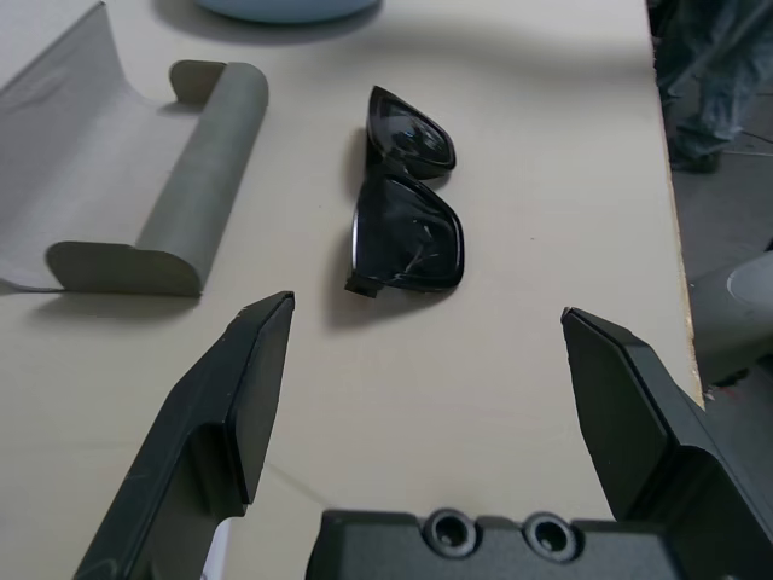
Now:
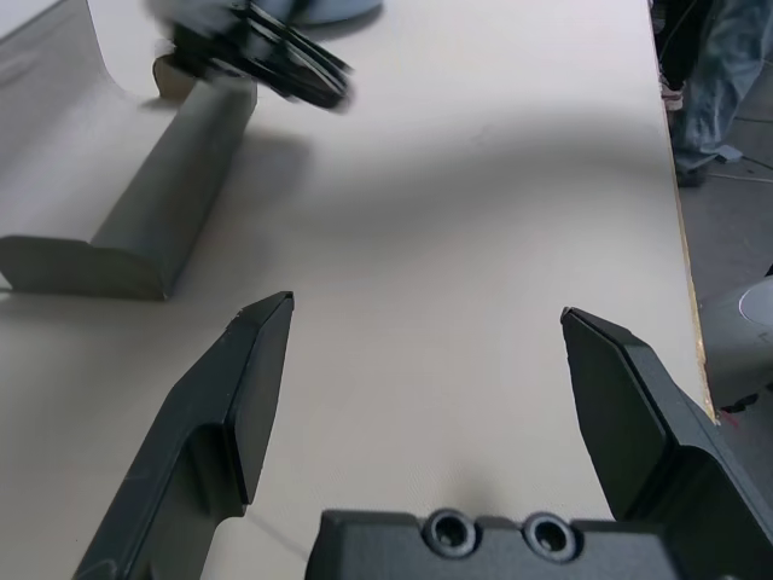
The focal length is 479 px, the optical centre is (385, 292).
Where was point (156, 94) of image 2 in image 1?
[173, 99]
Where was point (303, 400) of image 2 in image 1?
[332, 381]
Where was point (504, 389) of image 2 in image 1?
[510, 367]
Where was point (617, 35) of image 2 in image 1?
[612, 22]
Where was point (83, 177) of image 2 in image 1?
[114, 182]
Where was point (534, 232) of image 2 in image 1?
[535, 221]
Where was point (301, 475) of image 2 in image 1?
[335, 446]
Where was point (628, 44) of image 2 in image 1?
[623, 31]
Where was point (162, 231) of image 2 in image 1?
[195, 232]
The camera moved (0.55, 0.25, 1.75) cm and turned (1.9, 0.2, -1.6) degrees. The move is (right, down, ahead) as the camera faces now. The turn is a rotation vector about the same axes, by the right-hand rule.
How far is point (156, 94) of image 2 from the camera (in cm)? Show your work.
Match in image 1: (173, 99)
Lens distortion: small
With the camera's turn undone = (173, 99) rotated by (-1.9, -0.2, 1.6) degrees = (179, 111)
Shift in x = 179 - 156 = 23 px
Pixels from centre = 179 - 385 = -206 px
Depth = (focal length * move right - pixels from centre * move ahead) / shift = (479 * 0.55 - (-206) * 1.75) / 23 = (263.45 - (-360.5)) / 23 = 623.95 / 23 = 27.1 cm
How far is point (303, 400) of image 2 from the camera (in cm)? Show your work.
Match in image 1: (332, 381)
Lens distortion: small
With the camera's turn undone = (332, 381) rotated by (-1.9, -0.2, 1.6) degrees = (327, 396)
Shift in x = 327 - 303 = 24 px
Pixels from centre = 327 - 385 = -58 px
Depth = (focal length * move right - pixels from centre * move ahead) / shift = (479 * 0.55 - (-58) * 1.75) / 24 = (263.45 - (-101.5)) / 24 = 364.95 / 24 = 15.2 cm
